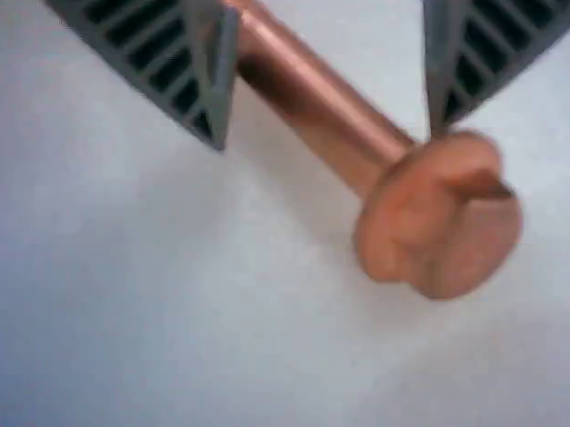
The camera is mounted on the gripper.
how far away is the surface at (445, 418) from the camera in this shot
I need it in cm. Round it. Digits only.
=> 19
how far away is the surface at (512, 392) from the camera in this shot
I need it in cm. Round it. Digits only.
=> 18
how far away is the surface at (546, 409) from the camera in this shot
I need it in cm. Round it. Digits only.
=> 18
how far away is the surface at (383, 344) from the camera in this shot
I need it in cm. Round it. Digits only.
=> 17
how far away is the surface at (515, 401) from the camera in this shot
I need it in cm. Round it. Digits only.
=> 18
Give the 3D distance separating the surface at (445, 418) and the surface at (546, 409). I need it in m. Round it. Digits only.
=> 0.04
